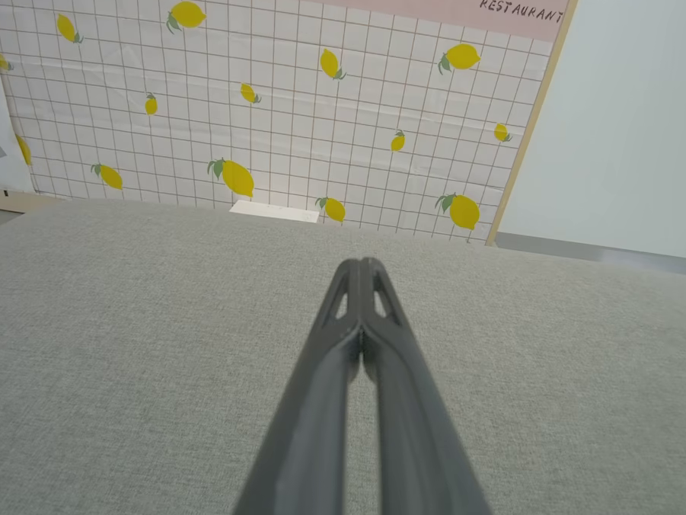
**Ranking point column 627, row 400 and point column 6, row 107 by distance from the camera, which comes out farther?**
point column 6, row 107

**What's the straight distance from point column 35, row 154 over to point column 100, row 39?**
about 0.384 m

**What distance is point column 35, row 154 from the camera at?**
about 0.951 m

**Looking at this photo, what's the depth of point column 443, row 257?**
about 0.424 m

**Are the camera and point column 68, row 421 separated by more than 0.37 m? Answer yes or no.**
no

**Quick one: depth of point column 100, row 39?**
about 0.788 m

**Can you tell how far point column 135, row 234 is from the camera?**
about 0.386 m

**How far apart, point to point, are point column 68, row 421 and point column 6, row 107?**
about 1.067 m

